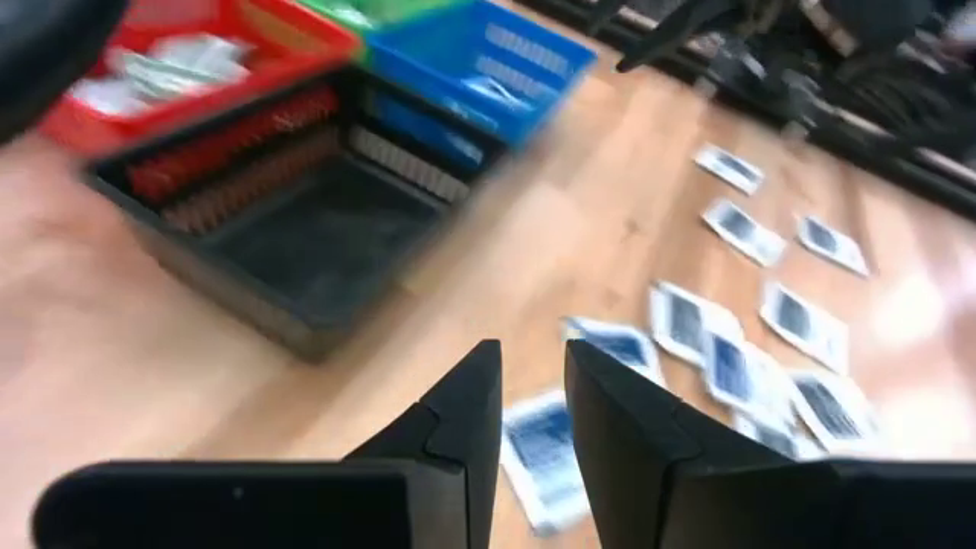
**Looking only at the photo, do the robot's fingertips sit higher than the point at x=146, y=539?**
yes

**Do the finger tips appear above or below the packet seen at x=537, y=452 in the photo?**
above

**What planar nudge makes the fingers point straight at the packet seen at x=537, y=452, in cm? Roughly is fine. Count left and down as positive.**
(-1, +8)

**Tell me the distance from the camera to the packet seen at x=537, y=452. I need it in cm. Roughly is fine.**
20

